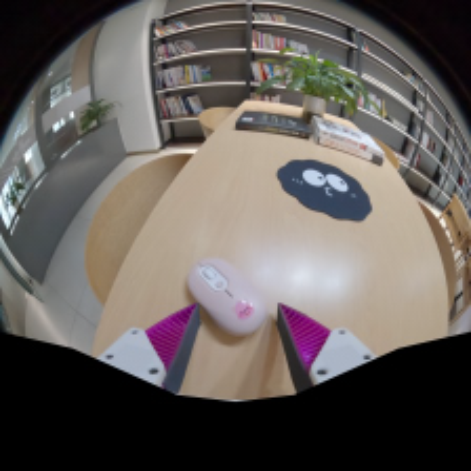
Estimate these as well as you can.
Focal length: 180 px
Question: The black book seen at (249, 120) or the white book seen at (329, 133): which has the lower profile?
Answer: black book

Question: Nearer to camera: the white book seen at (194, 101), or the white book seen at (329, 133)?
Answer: white book seen at (329, 133)

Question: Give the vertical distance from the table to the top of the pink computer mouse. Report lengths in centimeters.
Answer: 3.6

